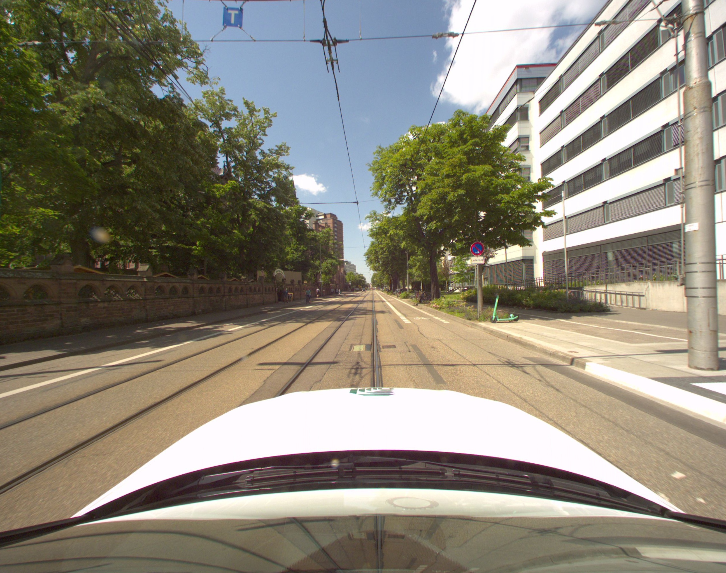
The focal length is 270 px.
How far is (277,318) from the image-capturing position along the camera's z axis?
1564 cm

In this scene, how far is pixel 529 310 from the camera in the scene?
1543cm

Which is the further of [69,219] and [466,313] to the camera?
[69,219]

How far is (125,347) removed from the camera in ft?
27.1

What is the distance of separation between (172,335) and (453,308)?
13543 mm

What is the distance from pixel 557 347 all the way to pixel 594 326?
167 inches

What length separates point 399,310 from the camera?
19.0m

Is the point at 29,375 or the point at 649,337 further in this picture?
the point at 649,337

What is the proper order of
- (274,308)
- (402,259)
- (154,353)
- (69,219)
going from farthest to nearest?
1. (402,259)
2. (274,308)
3. (69,219)
4. (154,353)

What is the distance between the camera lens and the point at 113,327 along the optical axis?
1146 centimetres

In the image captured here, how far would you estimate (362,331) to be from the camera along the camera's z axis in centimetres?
976

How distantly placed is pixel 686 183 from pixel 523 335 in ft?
15.5

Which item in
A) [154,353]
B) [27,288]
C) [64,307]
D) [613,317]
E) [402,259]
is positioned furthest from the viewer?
[402,259]

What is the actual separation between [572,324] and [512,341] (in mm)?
3669

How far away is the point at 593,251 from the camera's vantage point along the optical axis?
20.7 meters

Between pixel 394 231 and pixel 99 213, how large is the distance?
18.0 m

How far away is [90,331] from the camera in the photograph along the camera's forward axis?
1051 centimetres

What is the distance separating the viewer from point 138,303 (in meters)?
12.8

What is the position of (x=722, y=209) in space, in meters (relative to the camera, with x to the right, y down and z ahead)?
(17.11, -3.62, 13.12)

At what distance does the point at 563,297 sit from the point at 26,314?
71.1ft

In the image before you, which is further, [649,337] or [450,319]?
[450,319]

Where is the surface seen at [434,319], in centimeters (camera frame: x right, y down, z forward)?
(322, 168, 1325)

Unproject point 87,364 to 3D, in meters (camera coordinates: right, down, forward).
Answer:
(-6.43, 1.81, 6.23)
